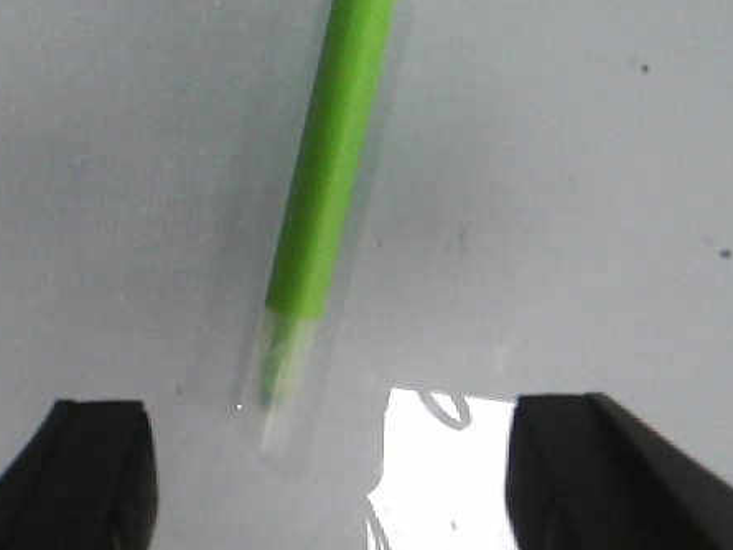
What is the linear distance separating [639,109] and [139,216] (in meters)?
0.139

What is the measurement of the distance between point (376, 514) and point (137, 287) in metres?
0.091

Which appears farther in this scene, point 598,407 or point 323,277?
point 323,277

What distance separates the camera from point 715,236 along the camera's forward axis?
229mm

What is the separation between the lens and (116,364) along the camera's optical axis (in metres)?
0.221

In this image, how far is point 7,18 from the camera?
0.212m

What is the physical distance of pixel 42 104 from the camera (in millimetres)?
214

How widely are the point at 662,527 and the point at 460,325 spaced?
0.141 m

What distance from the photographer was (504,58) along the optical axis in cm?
22.2

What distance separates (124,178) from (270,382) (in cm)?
6.9

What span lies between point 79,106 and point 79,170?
0.057ft

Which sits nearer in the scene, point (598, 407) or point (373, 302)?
point (598, 407)

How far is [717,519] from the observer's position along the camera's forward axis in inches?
3.24

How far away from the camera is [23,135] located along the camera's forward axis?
215mm

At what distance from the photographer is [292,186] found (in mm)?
218

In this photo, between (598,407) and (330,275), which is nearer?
(598,407)

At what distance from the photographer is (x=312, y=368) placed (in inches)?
8.86

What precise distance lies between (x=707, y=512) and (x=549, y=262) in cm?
14.7

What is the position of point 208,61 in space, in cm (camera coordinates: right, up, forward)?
(-4.3, 5.8, 21.7)

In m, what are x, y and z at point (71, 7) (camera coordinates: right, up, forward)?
(-0.080, 0.072, 0.213)

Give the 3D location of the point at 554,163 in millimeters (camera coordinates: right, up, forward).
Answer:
(51, 30, 225)
